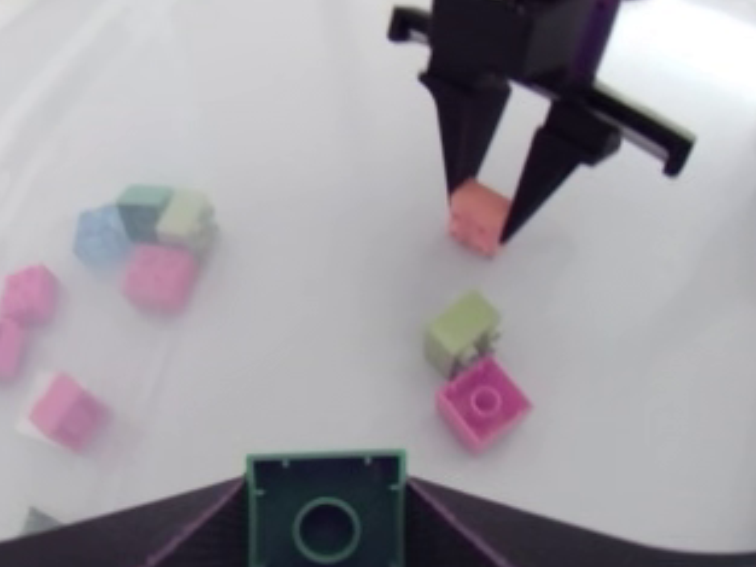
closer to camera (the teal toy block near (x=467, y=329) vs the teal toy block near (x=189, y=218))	The teal toy block near (x=467, y=329)
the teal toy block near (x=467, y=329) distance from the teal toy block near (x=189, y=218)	0.160 metres
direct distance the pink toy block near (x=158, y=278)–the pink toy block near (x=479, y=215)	0.175 metres
